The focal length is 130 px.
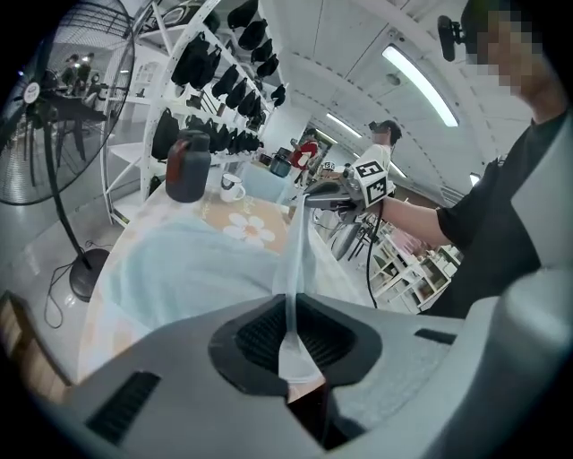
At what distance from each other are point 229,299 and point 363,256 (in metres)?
3.221

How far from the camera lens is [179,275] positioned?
20.7 cm

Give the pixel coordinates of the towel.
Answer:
(292, 345)

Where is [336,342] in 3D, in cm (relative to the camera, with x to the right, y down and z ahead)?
(2.8, 6.7, 6.1)

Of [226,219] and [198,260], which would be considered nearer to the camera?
[198,260]

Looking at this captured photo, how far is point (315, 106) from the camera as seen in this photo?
3.581 meters

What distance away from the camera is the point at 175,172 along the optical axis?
0.880 ft

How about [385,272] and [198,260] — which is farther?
[385,272]

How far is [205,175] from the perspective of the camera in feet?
1.265

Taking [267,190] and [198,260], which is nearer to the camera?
[198,260]

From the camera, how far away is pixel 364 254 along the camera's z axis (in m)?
2.965

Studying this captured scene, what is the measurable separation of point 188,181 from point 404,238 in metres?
2.510

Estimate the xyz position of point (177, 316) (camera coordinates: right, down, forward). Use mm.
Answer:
(-174, 141, 155)

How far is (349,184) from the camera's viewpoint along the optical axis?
0.936 feet

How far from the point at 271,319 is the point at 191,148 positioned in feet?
1.420

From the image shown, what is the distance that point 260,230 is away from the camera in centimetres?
46.8

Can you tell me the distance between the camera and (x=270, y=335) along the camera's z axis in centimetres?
7.8

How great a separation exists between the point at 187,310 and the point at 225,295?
7.2cm
